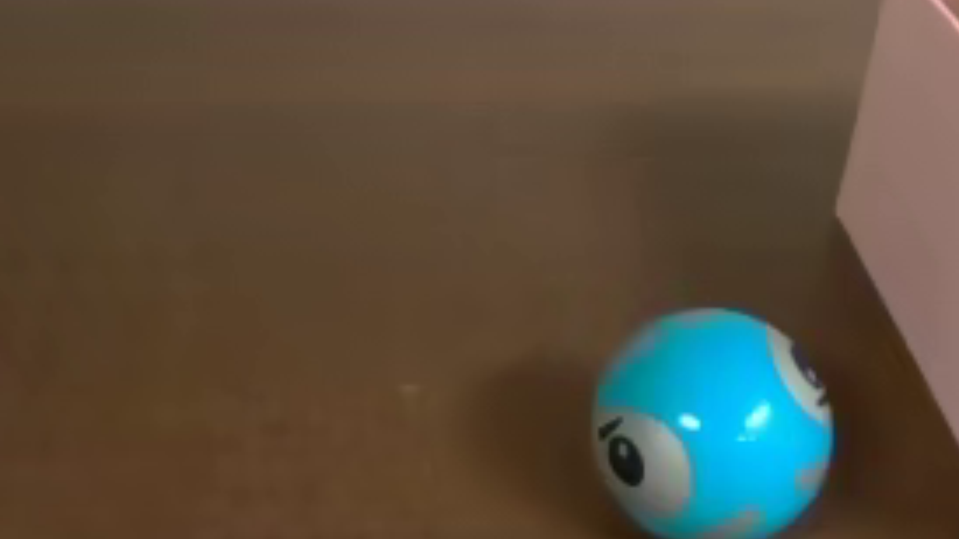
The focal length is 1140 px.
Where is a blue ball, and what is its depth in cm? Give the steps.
Pixel: (715, 421)
Endpoints: (593, 430), (831, 430)
Size in the image = 831 − 593 = 238 px
Physical size ≈ 5.6 cm
Depth = focal length × physical size ÷ size in the image = 1140 × 5.6 ÷ 238 = 26.8 cm
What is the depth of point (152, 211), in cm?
42.1
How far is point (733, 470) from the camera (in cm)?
26.2
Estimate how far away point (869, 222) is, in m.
0.394
